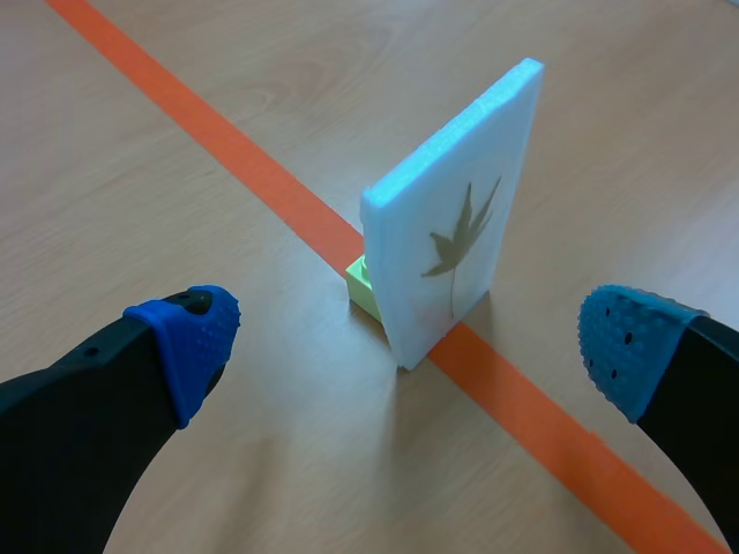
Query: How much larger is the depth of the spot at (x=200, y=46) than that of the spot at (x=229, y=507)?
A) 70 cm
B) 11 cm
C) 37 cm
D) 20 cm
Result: B)
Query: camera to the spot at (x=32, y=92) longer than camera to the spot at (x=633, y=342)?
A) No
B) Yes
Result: B)
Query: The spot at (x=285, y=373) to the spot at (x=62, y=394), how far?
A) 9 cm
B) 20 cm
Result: A)
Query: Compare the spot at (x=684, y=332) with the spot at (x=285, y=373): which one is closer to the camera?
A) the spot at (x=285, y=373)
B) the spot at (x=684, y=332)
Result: B)
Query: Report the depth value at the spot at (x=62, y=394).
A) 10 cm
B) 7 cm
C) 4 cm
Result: B)
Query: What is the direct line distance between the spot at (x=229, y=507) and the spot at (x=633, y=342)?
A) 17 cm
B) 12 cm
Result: B)
